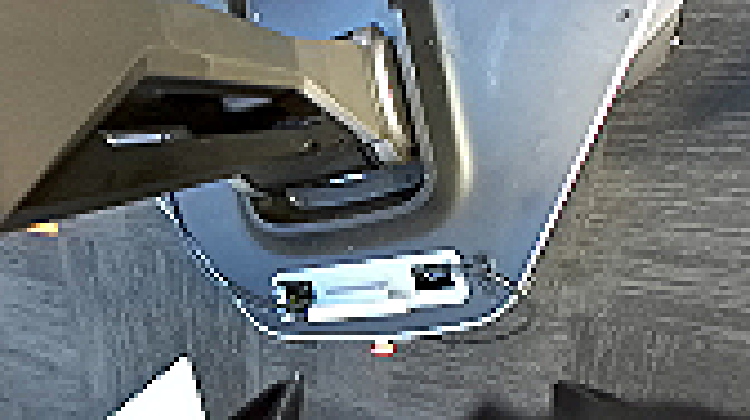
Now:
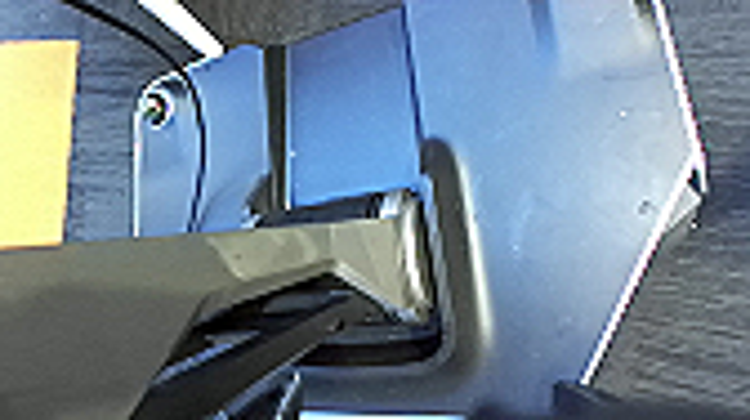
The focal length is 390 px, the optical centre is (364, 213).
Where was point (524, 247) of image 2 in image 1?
[501, 79]
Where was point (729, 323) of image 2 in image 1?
[703, 157]
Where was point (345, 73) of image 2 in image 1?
out of view
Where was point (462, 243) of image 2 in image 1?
[439, 83]
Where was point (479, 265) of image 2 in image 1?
[457, 103]
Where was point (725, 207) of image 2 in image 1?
[710, 37]
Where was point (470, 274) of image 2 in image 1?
[448, 113]
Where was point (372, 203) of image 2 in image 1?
[341, 40]
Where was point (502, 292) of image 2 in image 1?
[480, 127]
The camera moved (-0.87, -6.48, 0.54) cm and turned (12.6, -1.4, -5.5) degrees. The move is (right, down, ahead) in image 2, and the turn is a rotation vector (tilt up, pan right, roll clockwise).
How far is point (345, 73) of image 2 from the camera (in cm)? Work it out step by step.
Same point in image 1: out of view, so can't triangulate
Estimated depth ≈ 50.6 cm
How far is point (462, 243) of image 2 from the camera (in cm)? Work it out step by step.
Same point in image 1: (439, 83)
Lens distortion: small
With the camera's turn undone = (439, 83) rotated by (-12.6, 1.4, 5.5) degrees = (453, 180)
Shift in y = 180 − 243 = -63 px
Pixels from centre = 180 − 213 = -33 px
Depth = (focal length × move down − pixels from centre × move ahead) / shift = (390 × (-6.48) − (-33) × 0.54) / (-63) = (-2527.2 − (-17.82)) / (-63) = -2509.38 / (-63) = 39.8 cm
